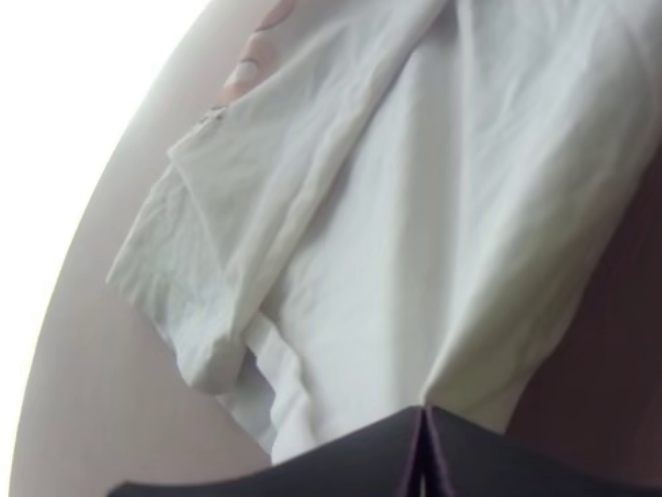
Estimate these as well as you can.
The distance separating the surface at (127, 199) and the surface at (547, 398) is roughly 38.8 centimeters.
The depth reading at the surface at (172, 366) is 28.9 centimeters.
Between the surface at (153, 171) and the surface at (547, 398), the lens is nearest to the surface at (547, 398).
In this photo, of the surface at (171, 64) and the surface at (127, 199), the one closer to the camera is the surface at (127, 199).
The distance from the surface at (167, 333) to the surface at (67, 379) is 17.6 centimeters.
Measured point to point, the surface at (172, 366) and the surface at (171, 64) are 36.0 centimeters apart.
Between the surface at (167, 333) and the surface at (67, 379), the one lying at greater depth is the surface at (67, 379).
